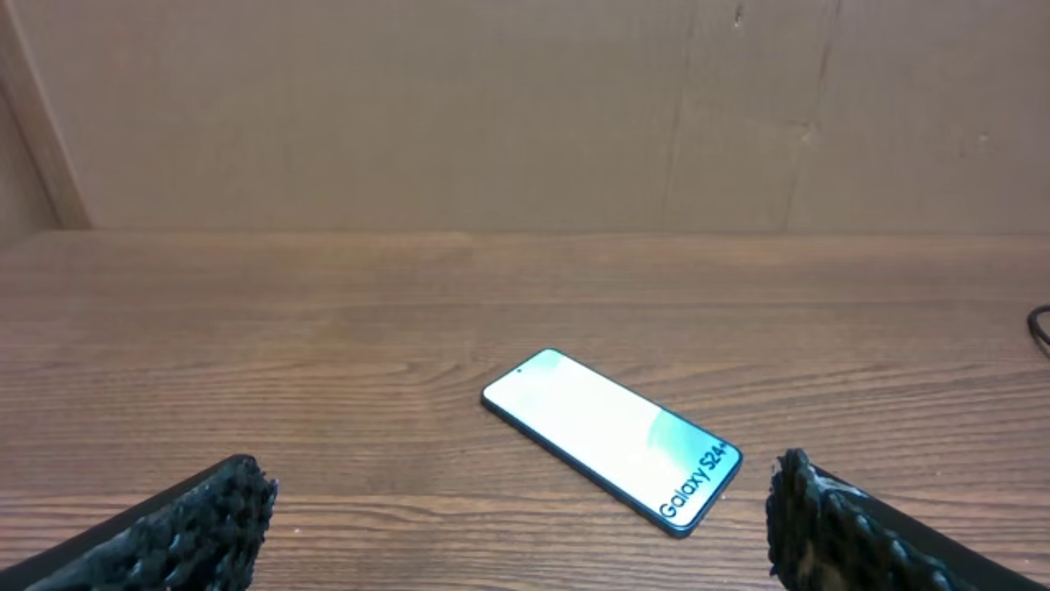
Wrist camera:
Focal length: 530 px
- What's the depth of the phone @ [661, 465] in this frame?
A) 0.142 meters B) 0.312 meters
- B
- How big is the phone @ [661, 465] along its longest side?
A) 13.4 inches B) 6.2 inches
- B
